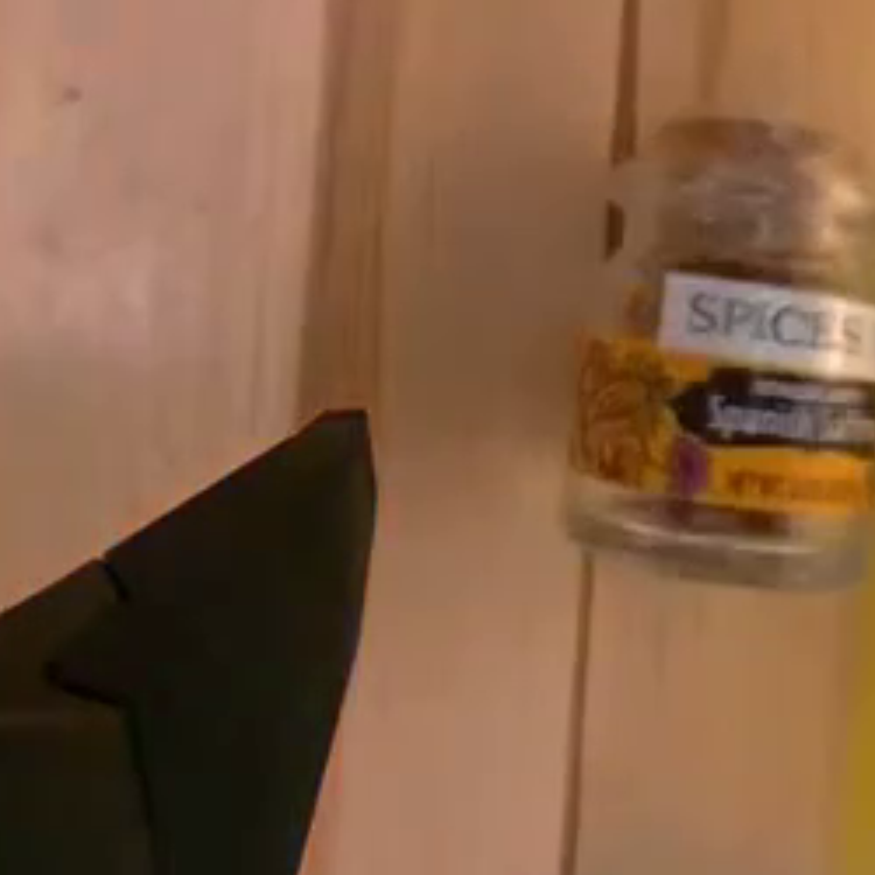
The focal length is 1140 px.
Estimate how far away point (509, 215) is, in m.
0.170
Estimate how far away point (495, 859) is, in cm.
17.0
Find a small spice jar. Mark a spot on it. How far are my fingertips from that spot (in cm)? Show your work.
Where the fingertips would meet: pixel (667, 470), depth ≈ 10.9 cm
Small spice jar: pixel (743, 334), depth ≈ 13.6 cm
Forward = object depth − fingertip depth = 13.6 − 10.9 = 2.7 cm
Right of the fingertips ≈ 1.2 cm
Down from the fingertips ≈ -1.2 cm
Straight-line distance = √(forward² + right² + down²) = √(2.7² + 1.2² + (-1.2)²) = 3.2 cm
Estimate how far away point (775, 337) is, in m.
0.136
